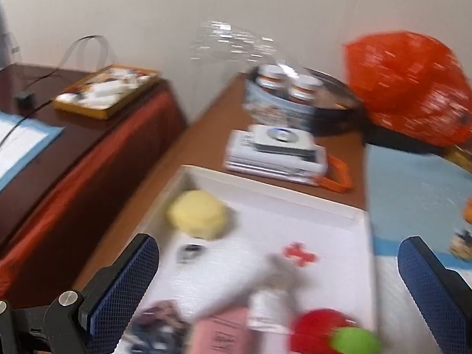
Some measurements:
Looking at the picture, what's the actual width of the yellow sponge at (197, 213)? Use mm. Probably around 73 millimeters.
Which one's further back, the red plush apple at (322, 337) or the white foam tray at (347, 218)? The white foam tray, it's more distant.
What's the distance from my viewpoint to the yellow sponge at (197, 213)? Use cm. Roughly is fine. Its depth is about 33 centimeters.
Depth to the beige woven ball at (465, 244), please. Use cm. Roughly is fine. Maybe 37 centimeters.
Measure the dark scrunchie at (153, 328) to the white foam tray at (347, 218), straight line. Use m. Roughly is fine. That's roughly 0.28 meters.
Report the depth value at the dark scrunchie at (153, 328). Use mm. It's roughly 214 millimeters from the lens.
